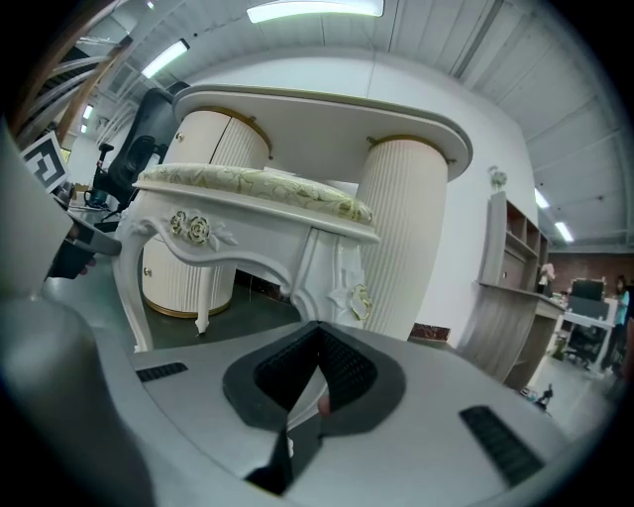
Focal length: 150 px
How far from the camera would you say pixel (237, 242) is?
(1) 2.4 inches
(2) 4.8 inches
2
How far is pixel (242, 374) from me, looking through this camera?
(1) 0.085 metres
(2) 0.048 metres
2
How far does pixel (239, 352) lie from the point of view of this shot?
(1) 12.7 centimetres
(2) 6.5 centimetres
2
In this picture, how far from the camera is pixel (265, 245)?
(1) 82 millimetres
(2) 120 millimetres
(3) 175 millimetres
2
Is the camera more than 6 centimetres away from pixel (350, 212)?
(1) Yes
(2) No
1
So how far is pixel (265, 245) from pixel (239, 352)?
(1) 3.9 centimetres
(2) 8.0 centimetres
2
